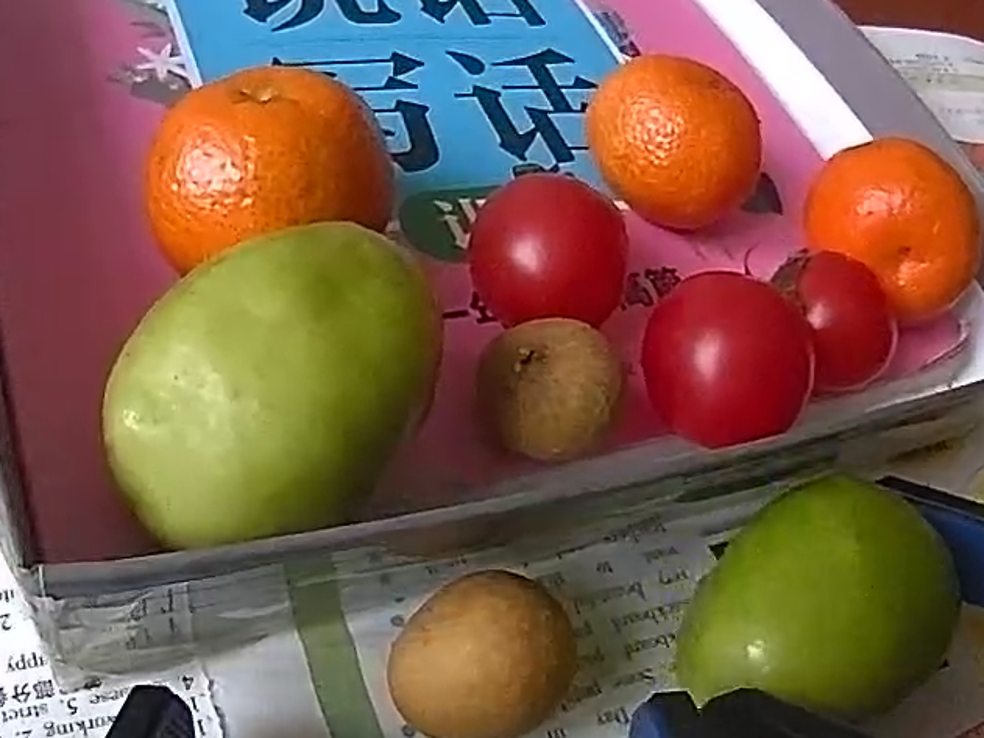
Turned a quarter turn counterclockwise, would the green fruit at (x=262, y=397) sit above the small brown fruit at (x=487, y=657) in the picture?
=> no
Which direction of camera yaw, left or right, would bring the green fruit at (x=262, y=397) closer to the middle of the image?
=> left
